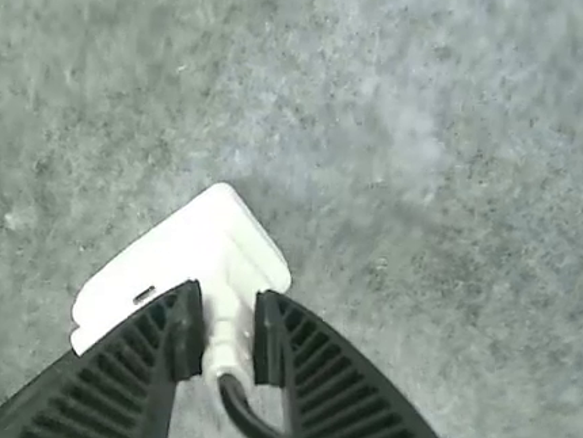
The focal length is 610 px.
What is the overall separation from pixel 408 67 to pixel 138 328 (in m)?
0.082

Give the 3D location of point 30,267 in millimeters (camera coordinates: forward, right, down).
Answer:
(144, -62, 12)

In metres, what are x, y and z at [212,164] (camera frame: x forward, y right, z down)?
(0.141, -0.018, -0.013)

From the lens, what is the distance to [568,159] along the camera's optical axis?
14.8cm

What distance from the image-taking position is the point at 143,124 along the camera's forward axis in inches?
5.40

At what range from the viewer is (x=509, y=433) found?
0.165 m

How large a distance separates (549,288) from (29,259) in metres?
0.126

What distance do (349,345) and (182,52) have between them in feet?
0.238

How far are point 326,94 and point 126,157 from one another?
0.048m

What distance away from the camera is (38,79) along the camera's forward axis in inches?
5.25

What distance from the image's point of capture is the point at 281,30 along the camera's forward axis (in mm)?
135

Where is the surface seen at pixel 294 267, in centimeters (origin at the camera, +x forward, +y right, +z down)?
(14.8, 0.1, 1.2)

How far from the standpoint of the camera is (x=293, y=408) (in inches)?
3.84

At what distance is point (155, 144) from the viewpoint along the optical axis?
138 millimetres

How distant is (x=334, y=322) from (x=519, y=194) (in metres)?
0.053

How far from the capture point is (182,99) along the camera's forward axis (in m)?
0.137

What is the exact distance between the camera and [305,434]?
92mm

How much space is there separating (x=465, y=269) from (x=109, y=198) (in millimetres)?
87
